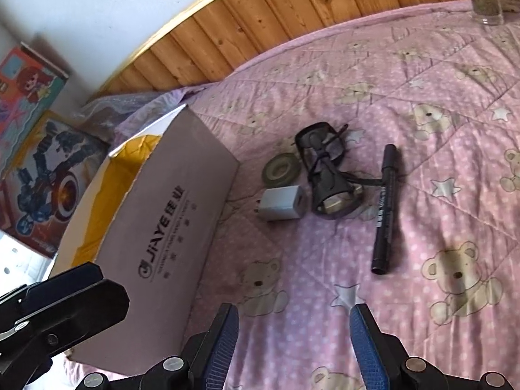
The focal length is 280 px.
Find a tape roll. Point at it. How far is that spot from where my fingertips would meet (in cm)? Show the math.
Where the fingertips would meet: at (293, 315), depth ~ 12.9 cm
Tape roll: at (283, 169), depth ~ 32.7 cm
Ahead = object depth - fingertip depth = 32.7 - 12.9 = 19.8 cm
Right of the fingertips ~ -1.0 cm
Down from the fingertips ~ -11.8 cm
Distance = sqrt(ahead**2 + right**2 + down**2) = sqrt(19.8**2 + (-1.0)**2 + (-11.8)**2) = 23.1 cm
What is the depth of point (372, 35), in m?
0.430
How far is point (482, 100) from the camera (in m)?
0.238
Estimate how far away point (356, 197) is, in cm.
23.8
